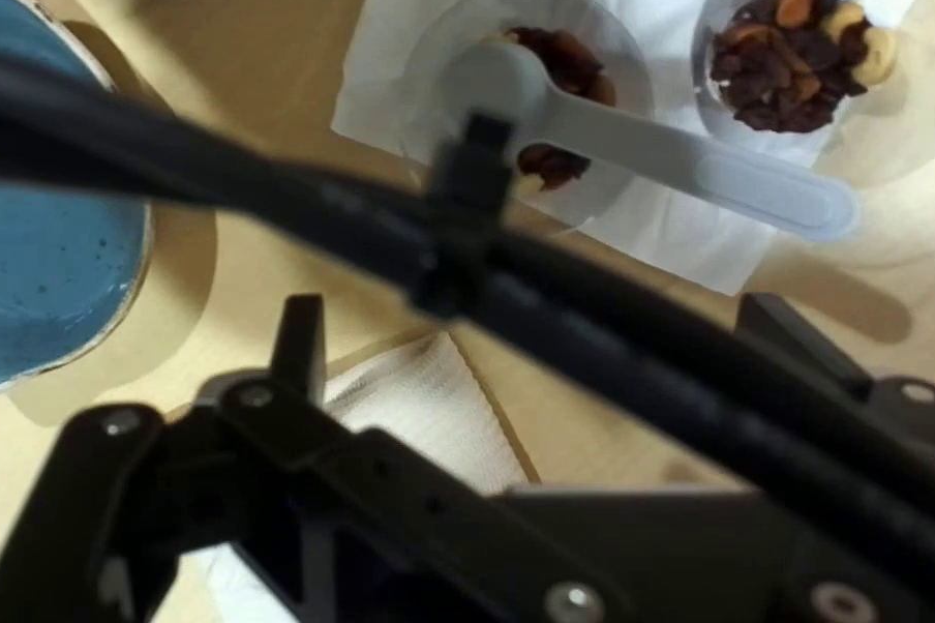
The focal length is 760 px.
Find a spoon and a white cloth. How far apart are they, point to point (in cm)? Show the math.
Spoon: at (495, 81), depth: about 28.1 cm
White cloth: at (413, 393), depth: about 34.9 cm
Gap across the image: about 13.2 cm
Depth gap = 34.9 - 28.1 = 6.8 cm
Total distance = sqrt(gap across the image^2 + depth gap^2) = sqrt(13.2^2 + 6.8^2) = 14.8 cm
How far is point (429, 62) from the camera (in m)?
0.330
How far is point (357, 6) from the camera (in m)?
0.337
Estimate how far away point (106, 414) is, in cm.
10.6
